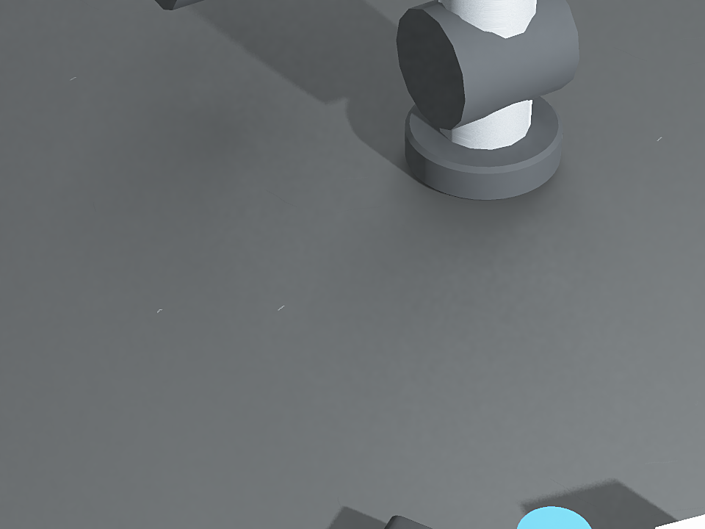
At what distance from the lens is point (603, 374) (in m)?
1.041

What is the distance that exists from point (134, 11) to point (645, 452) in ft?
2.386

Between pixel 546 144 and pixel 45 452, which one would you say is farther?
pixel 546 144

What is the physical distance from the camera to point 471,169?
1174mm

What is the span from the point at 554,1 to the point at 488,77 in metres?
0.087

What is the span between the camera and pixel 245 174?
1.232 metres

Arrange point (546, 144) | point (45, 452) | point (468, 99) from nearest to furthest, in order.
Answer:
point (45, 452)
point (468, 99)
point (546, 144)

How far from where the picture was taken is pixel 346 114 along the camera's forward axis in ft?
4.249

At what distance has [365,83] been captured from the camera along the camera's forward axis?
133.1cm

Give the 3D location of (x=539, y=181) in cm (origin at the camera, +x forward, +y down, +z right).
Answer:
(119.8, -6.9, 15.6)

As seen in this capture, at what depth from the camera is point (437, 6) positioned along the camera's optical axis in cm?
112.9

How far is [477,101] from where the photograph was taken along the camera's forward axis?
1129 millimetres

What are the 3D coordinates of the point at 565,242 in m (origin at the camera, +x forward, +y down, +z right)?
(1.153, -0.017, 0.170)

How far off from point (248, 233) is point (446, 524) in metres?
0.336

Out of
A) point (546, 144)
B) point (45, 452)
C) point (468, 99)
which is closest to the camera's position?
point (45, 452)

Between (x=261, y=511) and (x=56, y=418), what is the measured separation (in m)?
0.174

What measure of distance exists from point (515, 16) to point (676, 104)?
0.247 metres

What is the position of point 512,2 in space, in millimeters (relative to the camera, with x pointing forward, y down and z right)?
(1106, -201, 123)

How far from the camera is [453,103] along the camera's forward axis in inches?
44.81

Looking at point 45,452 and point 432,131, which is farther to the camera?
point 432,131

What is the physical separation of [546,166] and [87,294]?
39.0 cm

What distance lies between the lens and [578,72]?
1336 millimetres
